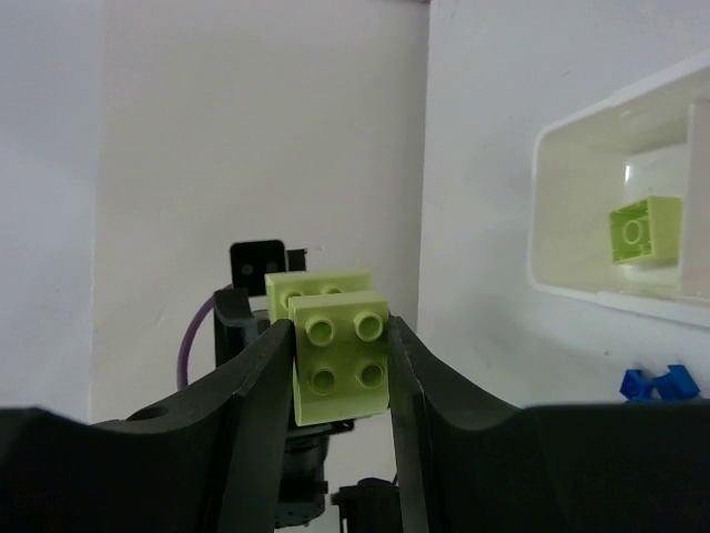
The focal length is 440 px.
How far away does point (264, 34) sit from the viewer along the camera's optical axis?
0.750m

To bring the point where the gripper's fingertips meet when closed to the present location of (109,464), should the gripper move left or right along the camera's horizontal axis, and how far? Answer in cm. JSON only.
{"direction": "left", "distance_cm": 2.0}

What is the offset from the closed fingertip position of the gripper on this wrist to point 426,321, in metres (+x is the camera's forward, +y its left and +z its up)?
(0.542, -0.114, -0.062)

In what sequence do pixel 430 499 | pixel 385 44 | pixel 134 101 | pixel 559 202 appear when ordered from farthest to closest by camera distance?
1. pixel 385 44
2. pixel 134 101
3. pixel 559 202
4. pixel 430 499

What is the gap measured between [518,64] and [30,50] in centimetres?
75.2

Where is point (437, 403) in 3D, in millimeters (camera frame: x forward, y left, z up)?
(76, -14, -23)

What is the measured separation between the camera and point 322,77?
0.766m

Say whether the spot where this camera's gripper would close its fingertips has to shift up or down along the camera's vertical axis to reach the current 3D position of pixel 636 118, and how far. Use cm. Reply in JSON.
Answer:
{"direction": "up", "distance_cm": 9.4}

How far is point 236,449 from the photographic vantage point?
7.5 cm

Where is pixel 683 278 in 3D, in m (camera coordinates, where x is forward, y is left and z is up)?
(0.186, -0.140, -0.004)

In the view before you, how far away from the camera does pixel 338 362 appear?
0.142 meters

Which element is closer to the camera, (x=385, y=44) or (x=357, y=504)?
(x=357, y=504)

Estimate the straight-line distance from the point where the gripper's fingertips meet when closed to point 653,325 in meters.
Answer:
0.203

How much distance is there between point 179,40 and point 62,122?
23.4 centimetres

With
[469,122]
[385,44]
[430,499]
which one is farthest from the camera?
[385,44]

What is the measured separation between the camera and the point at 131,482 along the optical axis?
48 millimetres

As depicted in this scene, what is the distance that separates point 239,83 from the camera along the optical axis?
74.9 cm

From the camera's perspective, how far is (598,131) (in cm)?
24.0

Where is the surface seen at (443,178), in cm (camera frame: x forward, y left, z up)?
(63.0, -12.4, 13.1)

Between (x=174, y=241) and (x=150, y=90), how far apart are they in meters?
0.256

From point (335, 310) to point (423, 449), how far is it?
0.246ft

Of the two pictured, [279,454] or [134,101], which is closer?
[279,454]

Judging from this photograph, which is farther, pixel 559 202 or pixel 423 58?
pixel 423 58

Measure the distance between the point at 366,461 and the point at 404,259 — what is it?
0.391m

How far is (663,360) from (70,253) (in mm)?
805

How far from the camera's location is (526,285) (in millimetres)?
393

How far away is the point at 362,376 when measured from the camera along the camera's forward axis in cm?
14.3
